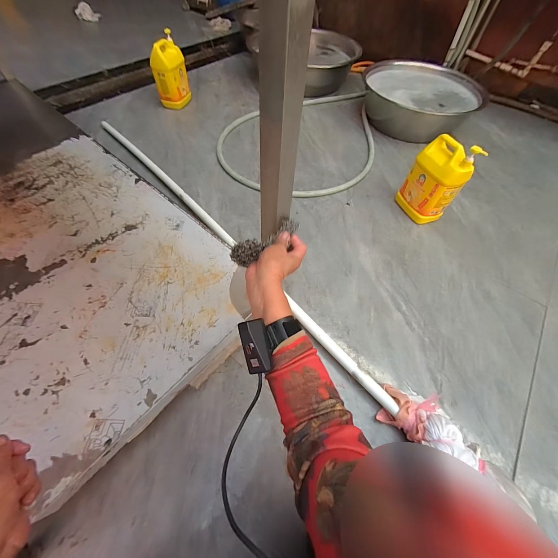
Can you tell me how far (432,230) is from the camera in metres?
1.088

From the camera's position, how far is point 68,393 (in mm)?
503

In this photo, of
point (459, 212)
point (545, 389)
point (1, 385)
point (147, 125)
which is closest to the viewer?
point (1, 385)

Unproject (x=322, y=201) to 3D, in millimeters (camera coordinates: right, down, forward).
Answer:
(201, -354, 1157)

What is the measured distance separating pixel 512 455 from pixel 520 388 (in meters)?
0.199

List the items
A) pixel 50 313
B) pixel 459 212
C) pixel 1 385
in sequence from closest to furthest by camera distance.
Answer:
pixel 1 385 → pixel 50 313 → pixel 459 212

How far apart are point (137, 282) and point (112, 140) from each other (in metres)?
1.123

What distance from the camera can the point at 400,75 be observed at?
1.559 metres

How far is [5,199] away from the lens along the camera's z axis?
79.2 centimetres

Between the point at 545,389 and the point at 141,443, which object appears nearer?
the point at 141,443

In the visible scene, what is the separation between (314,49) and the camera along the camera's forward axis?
1966 millimetres

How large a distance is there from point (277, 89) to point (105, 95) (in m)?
2.011

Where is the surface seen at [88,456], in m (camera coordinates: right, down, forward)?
(-0.336, 0.314, 0.442)

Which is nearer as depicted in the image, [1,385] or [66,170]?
[1,385]

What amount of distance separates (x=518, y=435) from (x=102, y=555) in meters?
1.032

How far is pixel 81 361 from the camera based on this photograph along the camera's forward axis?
53.5 cm

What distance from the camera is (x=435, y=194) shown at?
3.235 ft

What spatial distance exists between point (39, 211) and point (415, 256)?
1302 millimetres

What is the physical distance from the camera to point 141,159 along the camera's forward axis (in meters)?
1.227

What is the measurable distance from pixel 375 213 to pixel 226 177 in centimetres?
72.3

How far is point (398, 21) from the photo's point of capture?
1974 millimetres

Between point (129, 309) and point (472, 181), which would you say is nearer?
point (129, 309)

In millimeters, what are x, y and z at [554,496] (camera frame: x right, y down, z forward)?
(675, 534, 617)
